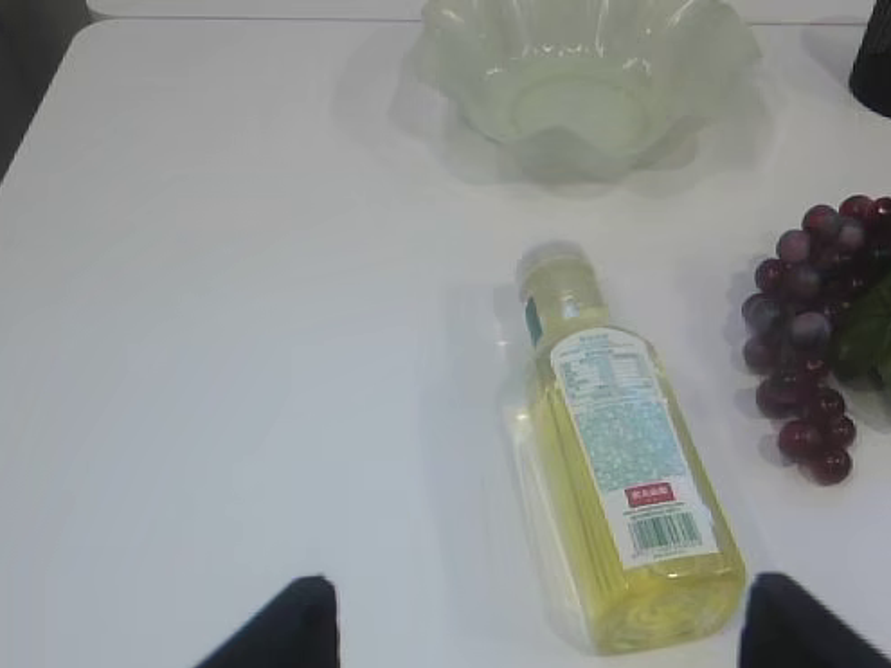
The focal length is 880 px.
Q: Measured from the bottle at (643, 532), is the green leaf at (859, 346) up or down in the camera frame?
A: up
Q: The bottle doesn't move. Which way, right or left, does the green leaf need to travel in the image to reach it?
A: left
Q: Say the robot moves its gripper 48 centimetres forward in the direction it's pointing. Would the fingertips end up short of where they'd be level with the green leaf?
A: no
